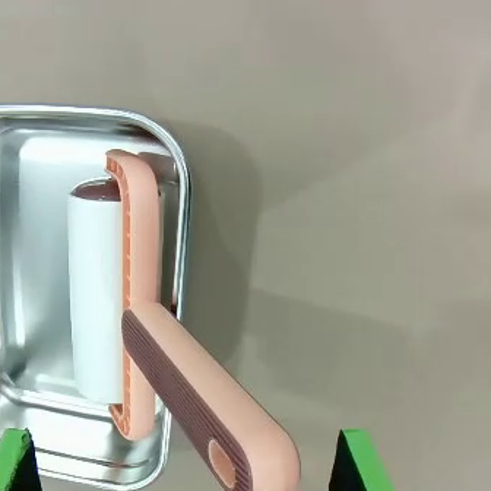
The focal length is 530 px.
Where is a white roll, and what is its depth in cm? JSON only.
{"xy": [94, 206], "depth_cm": 22.0}
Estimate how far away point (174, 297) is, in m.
0.228
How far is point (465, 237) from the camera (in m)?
0.247
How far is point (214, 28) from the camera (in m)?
0.228
